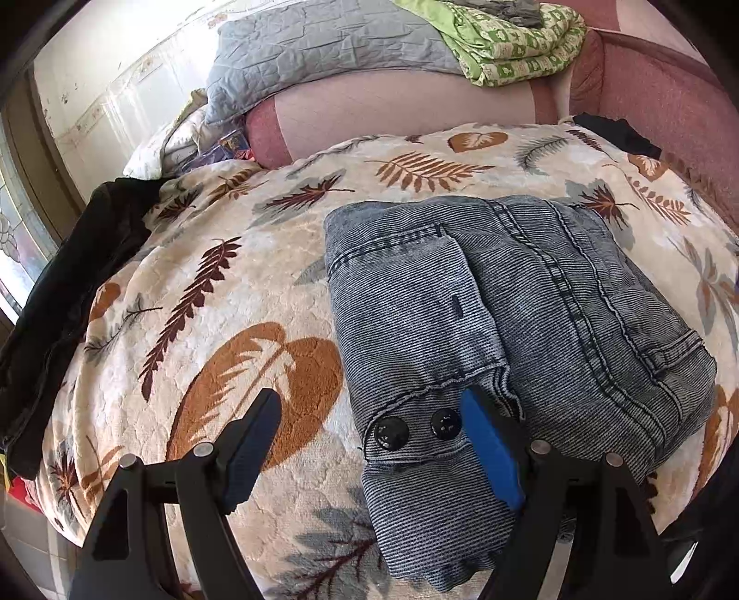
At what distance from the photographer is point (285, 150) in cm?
52.7

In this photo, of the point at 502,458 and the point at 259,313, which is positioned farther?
the point at 259,313

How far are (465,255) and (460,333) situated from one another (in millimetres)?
44

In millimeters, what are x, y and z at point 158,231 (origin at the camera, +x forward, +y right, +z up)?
(435, -418, 172)

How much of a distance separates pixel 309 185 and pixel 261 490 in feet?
1.277

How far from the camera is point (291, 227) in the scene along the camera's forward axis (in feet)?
0.995

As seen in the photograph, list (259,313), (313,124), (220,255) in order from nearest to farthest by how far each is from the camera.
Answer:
(259,313), (220,255), (313,124)

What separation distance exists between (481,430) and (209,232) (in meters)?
0.419

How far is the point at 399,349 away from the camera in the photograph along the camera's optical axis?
133 millimetres

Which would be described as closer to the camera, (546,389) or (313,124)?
(546,389)

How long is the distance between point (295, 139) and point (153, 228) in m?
0.362

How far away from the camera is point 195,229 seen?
0.352 meters

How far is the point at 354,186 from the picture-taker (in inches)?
13.60

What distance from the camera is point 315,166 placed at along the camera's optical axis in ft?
1.432

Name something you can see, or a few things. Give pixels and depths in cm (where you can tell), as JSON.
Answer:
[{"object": "leaf-patterned blanket", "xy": [221, 295], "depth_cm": 24.9}, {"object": "grey quilt", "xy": [323, 50]}, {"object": "green patterned blanket", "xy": [513, 41]}]

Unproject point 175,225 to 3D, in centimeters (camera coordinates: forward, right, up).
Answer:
(42.5, -36.2, 17.3)

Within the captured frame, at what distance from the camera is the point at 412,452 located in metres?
0.110

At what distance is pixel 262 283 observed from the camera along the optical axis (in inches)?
9.71
